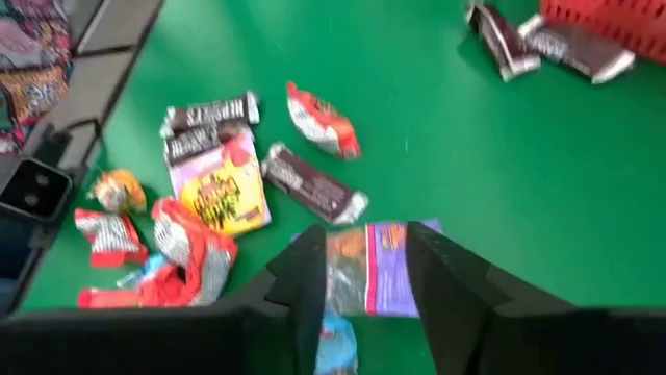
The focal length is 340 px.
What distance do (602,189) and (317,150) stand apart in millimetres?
187

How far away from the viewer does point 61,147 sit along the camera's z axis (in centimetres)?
30.2

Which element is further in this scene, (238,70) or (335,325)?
(238,70)

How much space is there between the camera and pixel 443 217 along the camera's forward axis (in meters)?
0.217

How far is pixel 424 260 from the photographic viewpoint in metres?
0.088

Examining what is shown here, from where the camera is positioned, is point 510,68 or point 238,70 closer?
point 510,68

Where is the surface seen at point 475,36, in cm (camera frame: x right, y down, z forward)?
(11.9, -12.5, 28.0)

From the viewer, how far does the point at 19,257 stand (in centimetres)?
28.5

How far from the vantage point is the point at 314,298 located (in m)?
0.079

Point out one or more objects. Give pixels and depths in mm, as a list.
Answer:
- purple-and-orange wrapper (372,259): 186 mm

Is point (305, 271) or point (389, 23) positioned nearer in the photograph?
point (305, 271)

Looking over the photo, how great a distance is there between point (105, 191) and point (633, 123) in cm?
37.9

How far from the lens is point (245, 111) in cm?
28.8

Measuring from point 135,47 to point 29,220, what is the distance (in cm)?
23.1

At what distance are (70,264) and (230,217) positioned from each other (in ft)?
0.481

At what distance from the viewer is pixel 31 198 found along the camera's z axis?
0.883 feet

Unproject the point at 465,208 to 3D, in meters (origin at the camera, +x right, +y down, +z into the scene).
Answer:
(0.085, 0.014, 0.216)

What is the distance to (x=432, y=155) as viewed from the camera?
0.783ft
